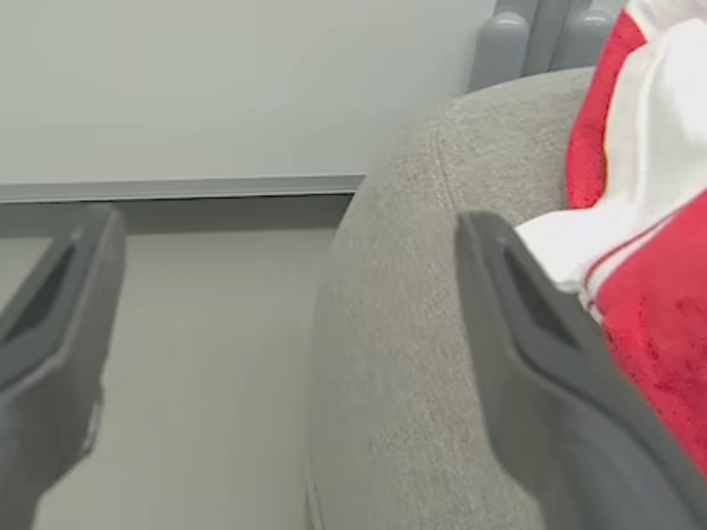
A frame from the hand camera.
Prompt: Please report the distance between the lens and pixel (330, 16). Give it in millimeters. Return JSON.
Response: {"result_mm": 614}

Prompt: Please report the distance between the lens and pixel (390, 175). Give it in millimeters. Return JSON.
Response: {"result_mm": 378}

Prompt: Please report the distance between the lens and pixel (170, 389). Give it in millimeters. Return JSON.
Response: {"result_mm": 641}

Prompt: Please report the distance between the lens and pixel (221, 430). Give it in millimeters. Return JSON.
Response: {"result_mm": 623}

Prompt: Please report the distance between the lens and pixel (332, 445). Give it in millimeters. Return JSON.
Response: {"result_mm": 391}

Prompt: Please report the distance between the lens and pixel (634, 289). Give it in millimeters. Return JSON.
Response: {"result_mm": 201}

